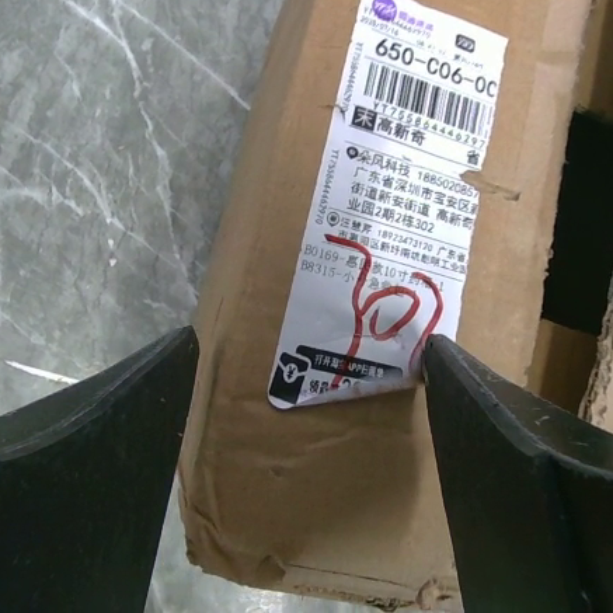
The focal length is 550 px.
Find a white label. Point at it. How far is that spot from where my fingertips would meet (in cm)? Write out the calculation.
Where the fingertips would meet: at (308, 345), depth ≈ 14.9 cm
White label: at (380, 275), depth ≈ 15.4 cm
Forward = object depth − fingertip depth = 15.4 − 14.9 = 0.5 cm
Right of the fingertips ≈ 2.0 cm
Down from the fingertips ≈ -1.9 cm
Total distance = √(forward² + right² + down²) = √(0.5² + 2.0² + (-1.9)²) = 2.8 cm
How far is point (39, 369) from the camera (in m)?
0.297
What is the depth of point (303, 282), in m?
0.148
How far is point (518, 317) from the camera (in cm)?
16.4
